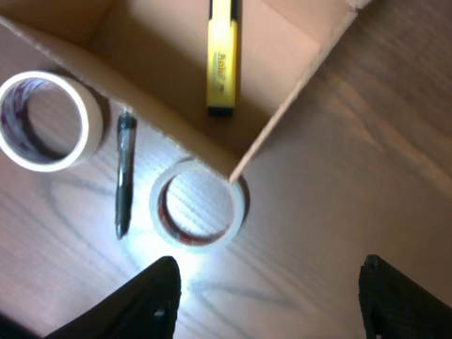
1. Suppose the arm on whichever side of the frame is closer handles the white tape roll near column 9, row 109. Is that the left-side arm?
Yes
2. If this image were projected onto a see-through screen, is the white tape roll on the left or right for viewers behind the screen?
Right
